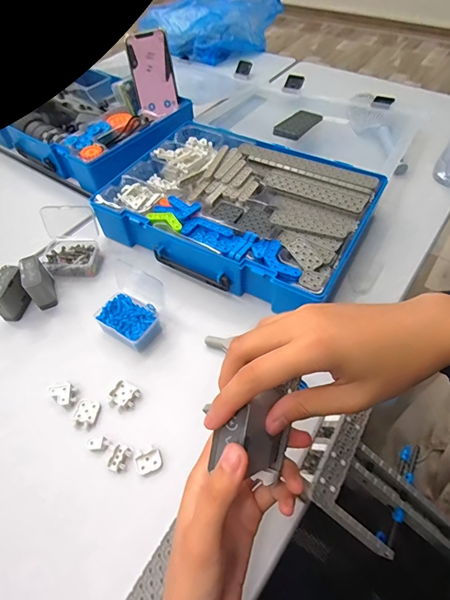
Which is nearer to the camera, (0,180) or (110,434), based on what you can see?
(110,434)

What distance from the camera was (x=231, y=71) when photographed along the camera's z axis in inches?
34.75

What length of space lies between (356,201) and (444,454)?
34.8cm

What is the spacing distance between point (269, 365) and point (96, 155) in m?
0.524

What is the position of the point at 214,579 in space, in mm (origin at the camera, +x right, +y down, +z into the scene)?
(-6, 159, 204)

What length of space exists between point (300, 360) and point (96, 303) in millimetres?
375

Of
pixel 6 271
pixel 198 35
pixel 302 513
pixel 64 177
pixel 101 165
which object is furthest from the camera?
pixel 198 35

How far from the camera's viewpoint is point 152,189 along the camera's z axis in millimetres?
541

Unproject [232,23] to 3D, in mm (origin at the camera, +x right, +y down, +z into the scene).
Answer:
(20, -693, 898)

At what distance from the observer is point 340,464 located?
329mm

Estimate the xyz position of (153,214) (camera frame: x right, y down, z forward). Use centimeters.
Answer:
(-9.8, -11.7, 49.2)

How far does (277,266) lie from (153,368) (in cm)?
19.4

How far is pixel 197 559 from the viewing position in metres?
0.200

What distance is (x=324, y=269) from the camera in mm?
441

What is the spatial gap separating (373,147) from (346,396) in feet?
1.974

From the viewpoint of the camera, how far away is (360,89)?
754 mm

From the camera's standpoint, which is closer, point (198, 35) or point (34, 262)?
point (34, 262)

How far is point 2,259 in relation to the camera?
55.5 cm

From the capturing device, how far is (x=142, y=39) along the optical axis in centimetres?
65.6

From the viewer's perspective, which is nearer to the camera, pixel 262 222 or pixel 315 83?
pixel 262 222

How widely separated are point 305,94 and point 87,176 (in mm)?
482

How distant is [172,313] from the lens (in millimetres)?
472

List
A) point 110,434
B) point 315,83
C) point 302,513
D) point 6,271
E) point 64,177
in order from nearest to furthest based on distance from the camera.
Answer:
point 302,513 < point 110,434 < point 6,271 < point 64,177 < point 315,83
